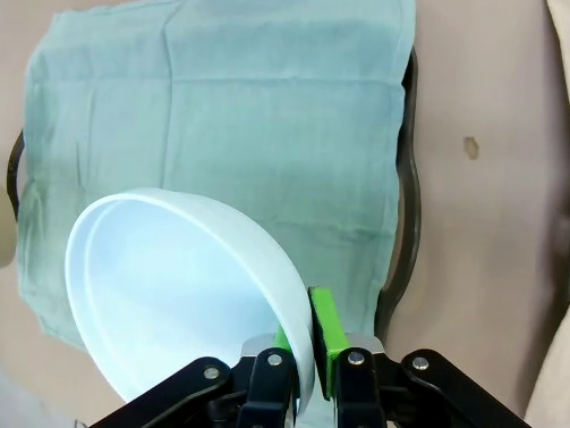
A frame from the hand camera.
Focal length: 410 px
Compare the depth of the green mat at x=232, y=107 and the spot at x=27, y=6; which is closer to the camera? Should be the green mat at x=232, y=107.
Find the real distance, not the image one, between the green mat at x=232, y=107 and the bowl at x=175, y=288. That's roughly 18 cm.
what is distance between the spot at x=73, y=154 and the spot at x=399, y=56 Roughly 32 cm in a straight line.
Range to the bowl at x=175, y=288? 17 cm or so.
Quick one: depth of the spot at x=188, y=262? Looks like 17 cm.
How far does the spot at x=139, y=389 lie from the point of view of this shot? Roughly 17 cm.
distance camera the spot at x=117, y=312 Somewhere near 17 cm.
If I'm looking through this camera, how far away is the spot at x=73, y=154? 38 cm, roughly.
